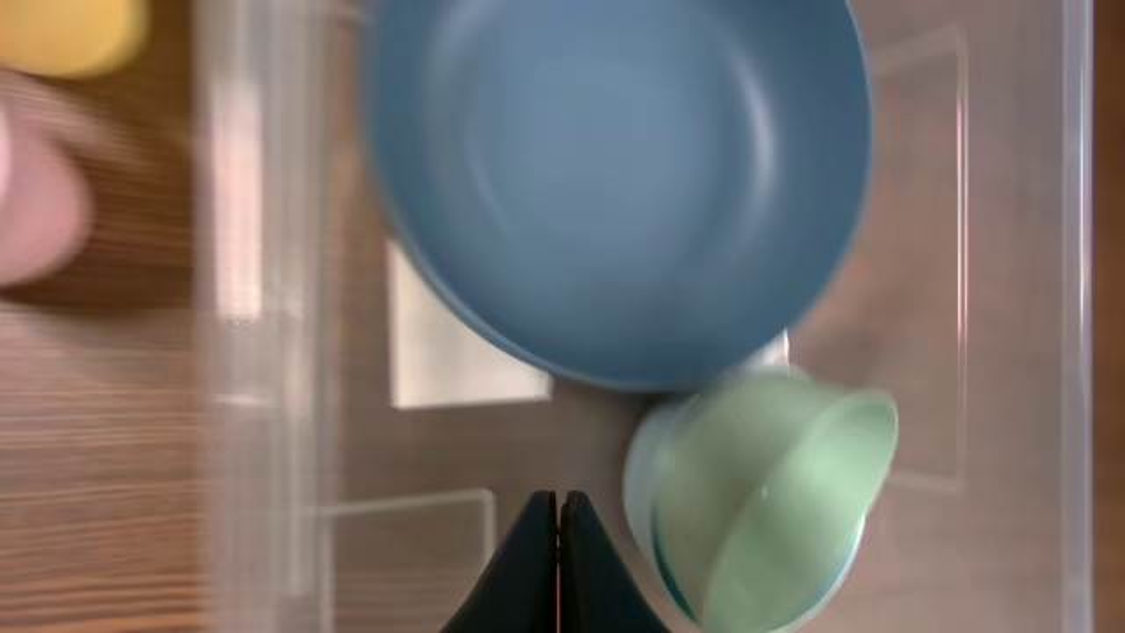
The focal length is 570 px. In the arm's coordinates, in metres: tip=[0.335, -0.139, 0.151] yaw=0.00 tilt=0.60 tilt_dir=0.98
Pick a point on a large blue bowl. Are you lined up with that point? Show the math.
Large blue bowl: at (619, 139)
Where the gripper would land if lowered straight down: (426, 405)
Gap right in the image ≈ 0.078 m
Gap up in the image ≈ 0.119 m
Image right, in the arm's axes = (cos(yaw), sin(yaw)) = (cos(0.00), sin(0.00)) = (1.000, 0.000)
Image up, in the arm's axes = (-sin(yaw), cos(yaw)) = (0.000, 1.000)
Move = gap right × image right + gap up × image up = 0.078 × (1.000, 0.000) + 0.119 × (0.000, 1.000) = (0.078, 0.119) m
Target = tip + move = (0.335, -0.139) + (0.078, 0.119) = (0.413, -0.020) m
Distance to move = √(0.078² + 0.119²) = 0.142 m
Lined up (within 0.02 m)? 0.142 ≥ 0.02, so no
